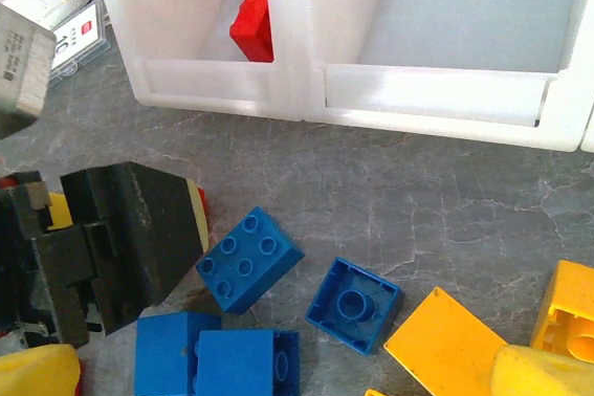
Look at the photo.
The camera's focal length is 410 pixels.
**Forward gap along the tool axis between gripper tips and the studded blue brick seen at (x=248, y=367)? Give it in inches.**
2.4 in

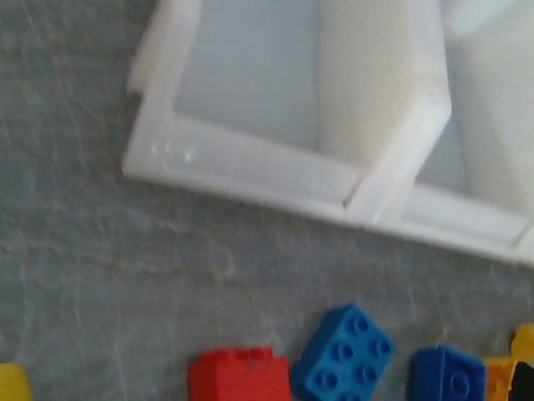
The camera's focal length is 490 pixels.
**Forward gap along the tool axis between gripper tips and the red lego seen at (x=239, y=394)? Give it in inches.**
2.6 in

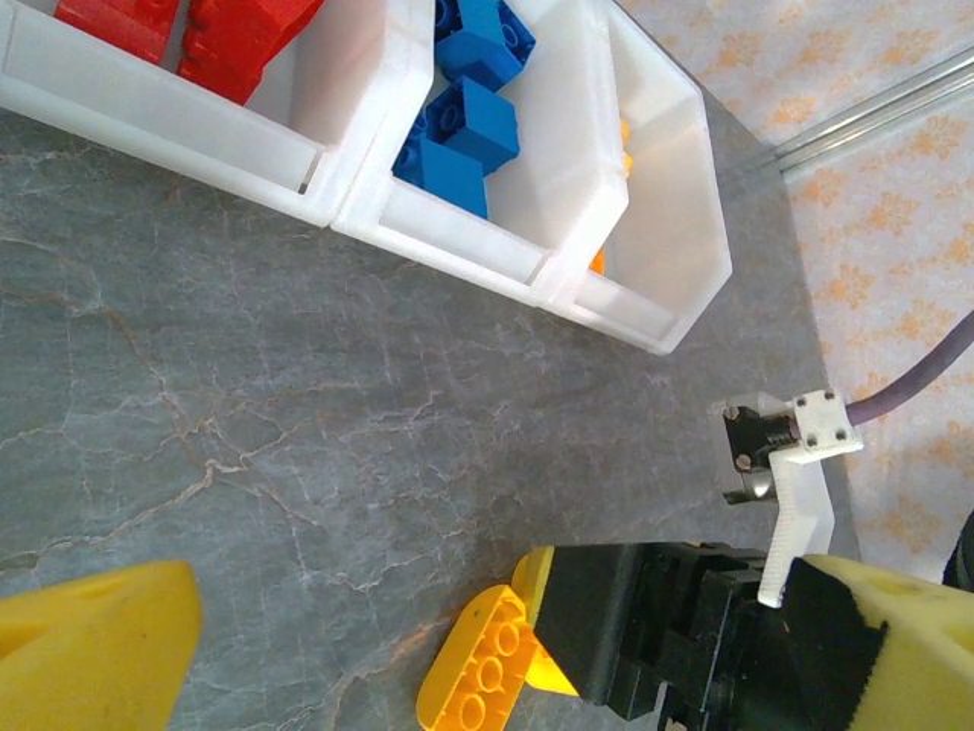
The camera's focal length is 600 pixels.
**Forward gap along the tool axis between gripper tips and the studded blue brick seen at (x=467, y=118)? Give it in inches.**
10.0 in

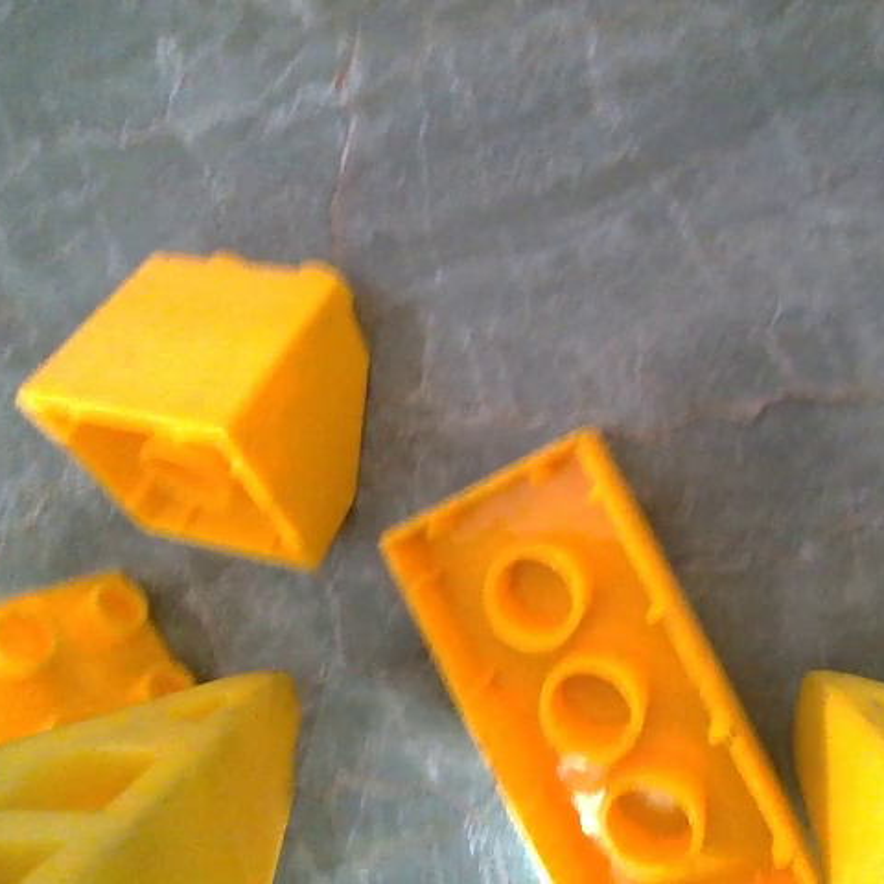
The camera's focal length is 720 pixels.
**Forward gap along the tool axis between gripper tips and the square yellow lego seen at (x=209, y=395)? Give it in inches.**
0.4 in

